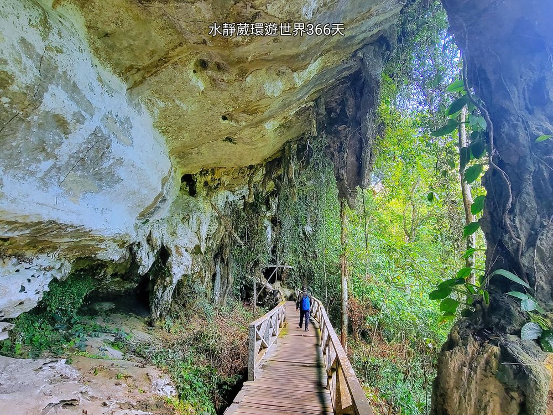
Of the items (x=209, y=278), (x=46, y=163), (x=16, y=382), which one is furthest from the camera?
(x=209, y=278)

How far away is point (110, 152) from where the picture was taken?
309 centimetres

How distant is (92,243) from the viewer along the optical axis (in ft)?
13.4

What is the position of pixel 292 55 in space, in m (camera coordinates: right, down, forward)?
(0.22, -2.17, 3.84)

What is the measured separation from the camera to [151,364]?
16.8 feet

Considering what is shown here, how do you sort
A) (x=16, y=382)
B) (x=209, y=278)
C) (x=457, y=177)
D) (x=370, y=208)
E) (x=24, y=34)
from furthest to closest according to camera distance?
(x=370, y=208)
(x=209, y=278)
(x=457, y=177)
(x=16, y=382)
(x=24, y=34)

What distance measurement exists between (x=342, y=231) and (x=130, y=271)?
270 inches

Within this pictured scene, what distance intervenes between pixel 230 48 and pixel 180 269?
20.2 feet

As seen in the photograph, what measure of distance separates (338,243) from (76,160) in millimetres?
10602

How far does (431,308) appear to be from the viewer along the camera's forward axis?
9055 mm

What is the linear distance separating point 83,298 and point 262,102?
6558 millimetres

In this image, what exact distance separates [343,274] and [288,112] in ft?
19.7

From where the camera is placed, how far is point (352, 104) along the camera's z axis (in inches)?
256

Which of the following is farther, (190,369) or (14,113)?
(190,369)

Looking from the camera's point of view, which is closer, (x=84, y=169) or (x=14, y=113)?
(x=14, y=113)

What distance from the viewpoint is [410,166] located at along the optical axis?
245 inches

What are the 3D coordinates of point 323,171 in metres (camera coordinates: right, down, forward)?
(1.55, -1.20, 8.95)

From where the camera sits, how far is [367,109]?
19.6ft

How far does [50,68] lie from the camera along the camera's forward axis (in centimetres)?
224

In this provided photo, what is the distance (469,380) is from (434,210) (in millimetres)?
8829

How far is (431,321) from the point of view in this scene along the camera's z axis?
8.95 m

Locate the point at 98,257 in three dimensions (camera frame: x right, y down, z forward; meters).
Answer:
(-3.49, 0.98, 5.30)

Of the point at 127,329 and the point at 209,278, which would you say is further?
the point at 209,278
